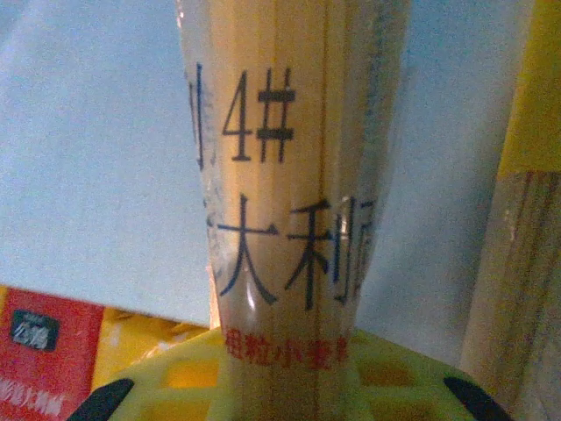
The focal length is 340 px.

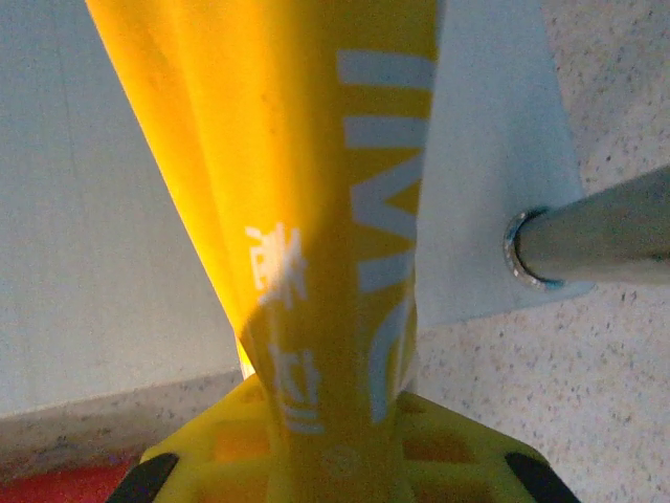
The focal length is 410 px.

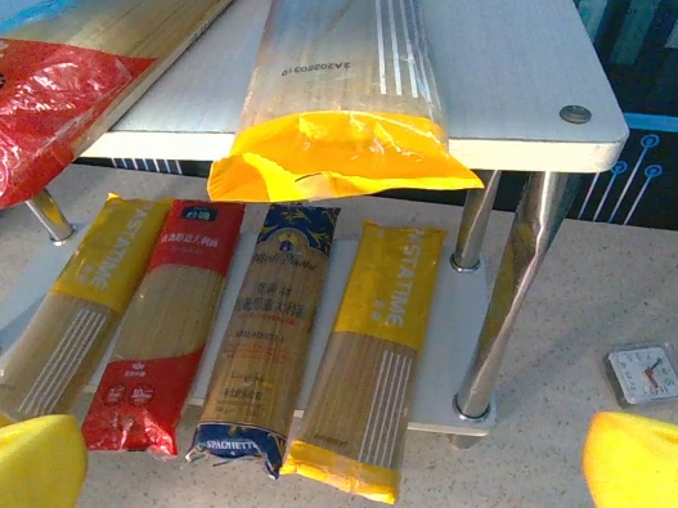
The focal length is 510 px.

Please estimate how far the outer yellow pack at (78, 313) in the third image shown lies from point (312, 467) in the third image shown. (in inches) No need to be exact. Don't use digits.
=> ten inches
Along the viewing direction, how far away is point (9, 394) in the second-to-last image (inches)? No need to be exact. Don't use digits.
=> eight inches
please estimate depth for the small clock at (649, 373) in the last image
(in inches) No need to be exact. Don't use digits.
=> nineteen inches
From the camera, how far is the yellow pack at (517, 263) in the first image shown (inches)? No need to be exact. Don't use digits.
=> four inches
